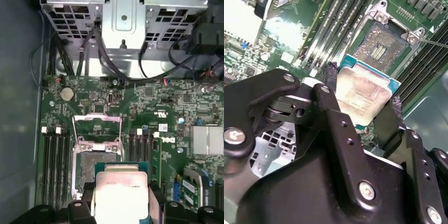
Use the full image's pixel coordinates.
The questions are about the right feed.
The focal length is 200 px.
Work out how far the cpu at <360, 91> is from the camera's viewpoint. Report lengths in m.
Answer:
0.143
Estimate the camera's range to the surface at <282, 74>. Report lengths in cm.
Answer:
10.4
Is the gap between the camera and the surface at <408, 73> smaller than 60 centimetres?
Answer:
yes
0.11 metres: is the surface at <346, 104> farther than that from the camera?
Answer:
yes
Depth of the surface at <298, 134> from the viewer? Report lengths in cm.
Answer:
10.9
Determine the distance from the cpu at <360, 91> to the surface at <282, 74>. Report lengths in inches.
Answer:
2.4
